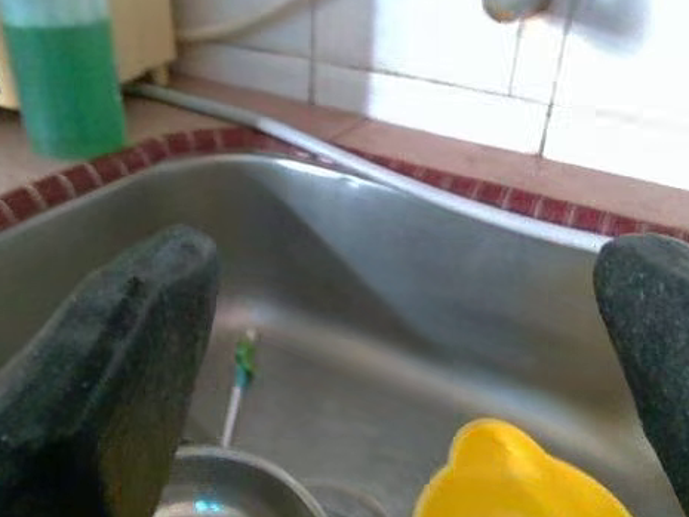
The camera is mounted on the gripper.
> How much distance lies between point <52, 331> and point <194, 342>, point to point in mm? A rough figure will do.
25
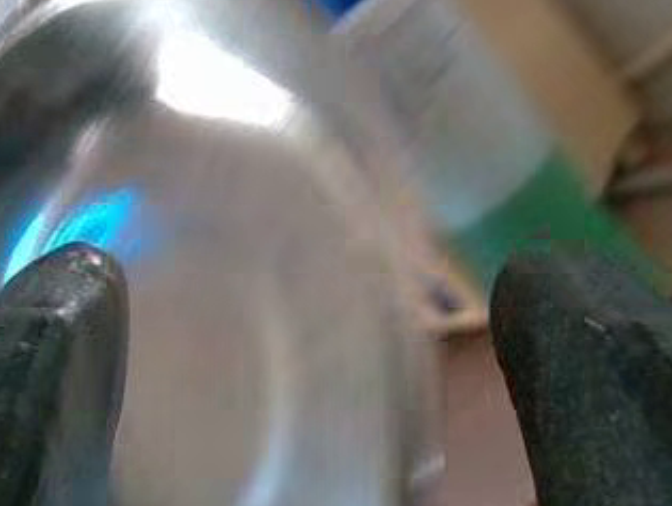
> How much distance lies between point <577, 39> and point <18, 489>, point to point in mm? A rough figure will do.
427
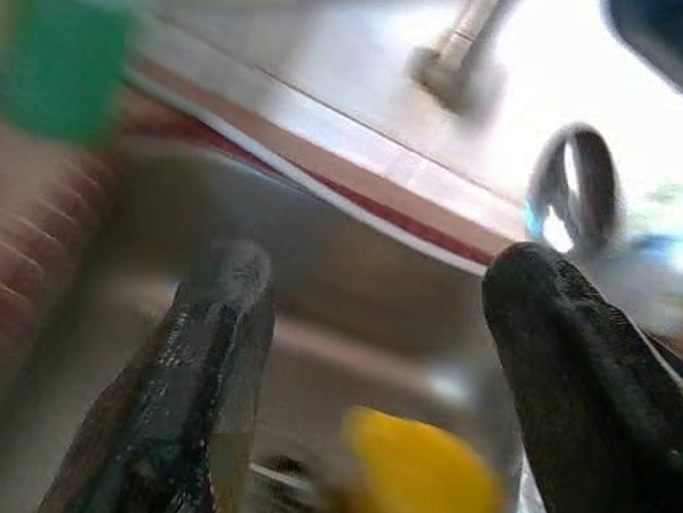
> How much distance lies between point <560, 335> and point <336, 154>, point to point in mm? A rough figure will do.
436
